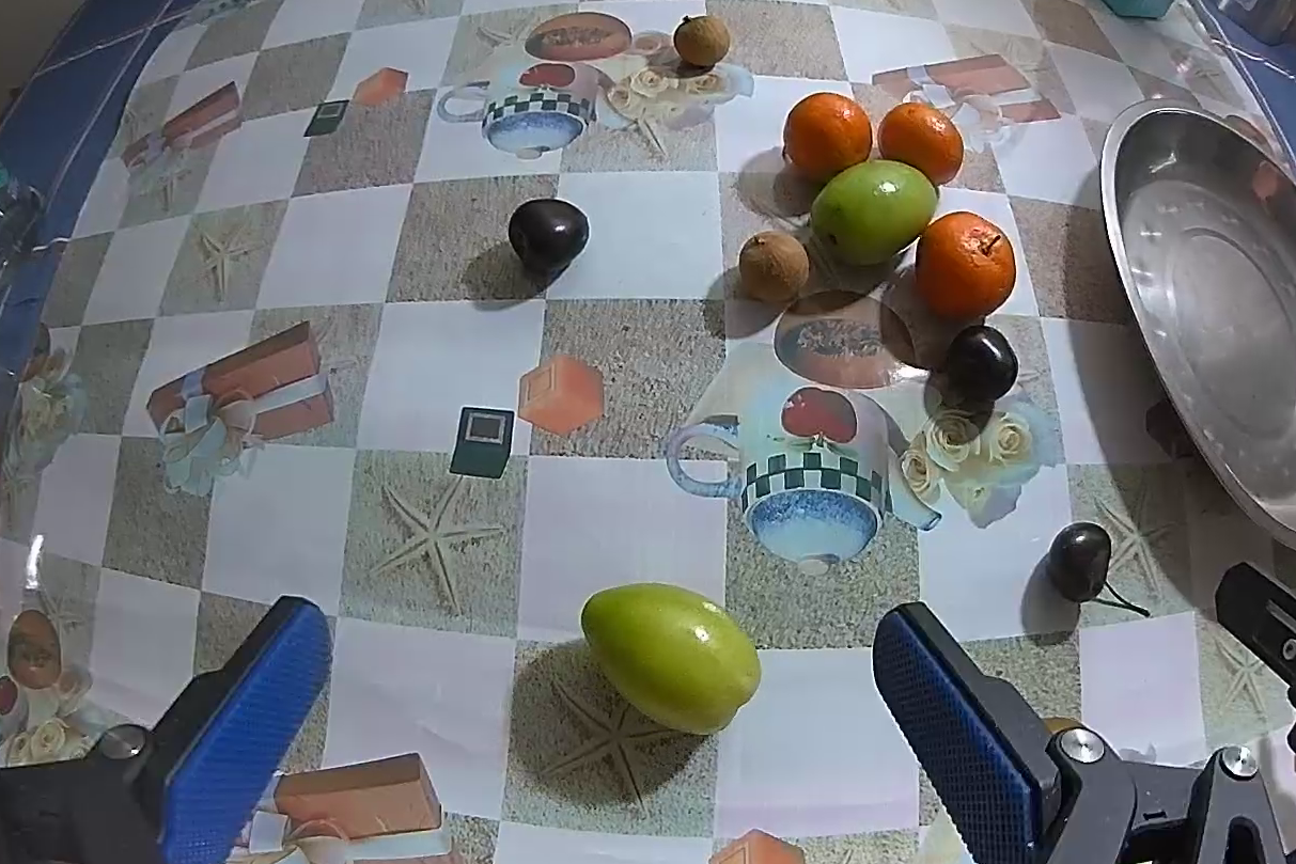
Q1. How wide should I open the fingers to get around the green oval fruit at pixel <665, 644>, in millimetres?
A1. 36 millimetres

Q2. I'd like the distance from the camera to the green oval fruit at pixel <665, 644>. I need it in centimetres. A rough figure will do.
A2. 17 centimetres

